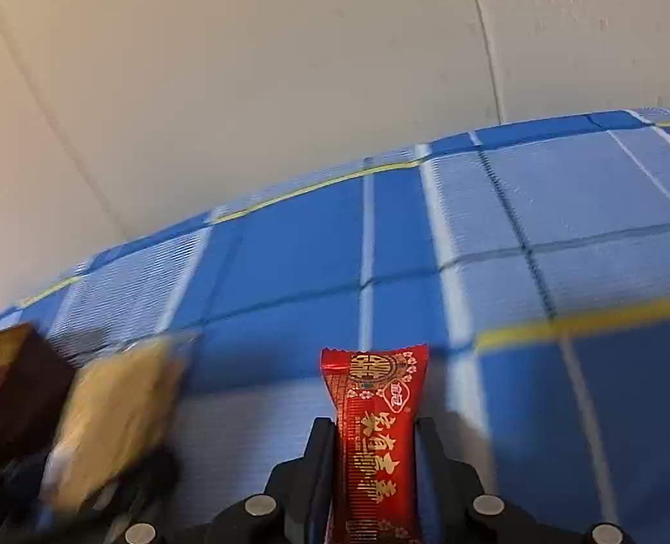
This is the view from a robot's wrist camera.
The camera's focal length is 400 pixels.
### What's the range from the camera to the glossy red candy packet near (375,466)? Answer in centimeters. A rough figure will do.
10 centimeters.

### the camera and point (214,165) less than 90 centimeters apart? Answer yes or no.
Yes.

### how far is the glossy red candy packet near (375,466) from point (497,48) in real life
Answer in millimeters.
307 millimeters.

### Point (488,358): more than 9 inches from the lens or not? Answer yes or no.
No.

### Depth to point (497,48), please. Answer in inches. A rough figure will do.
10 inches.

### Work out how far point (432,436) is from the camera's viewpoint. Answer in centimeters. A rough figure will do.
9 centimeters.

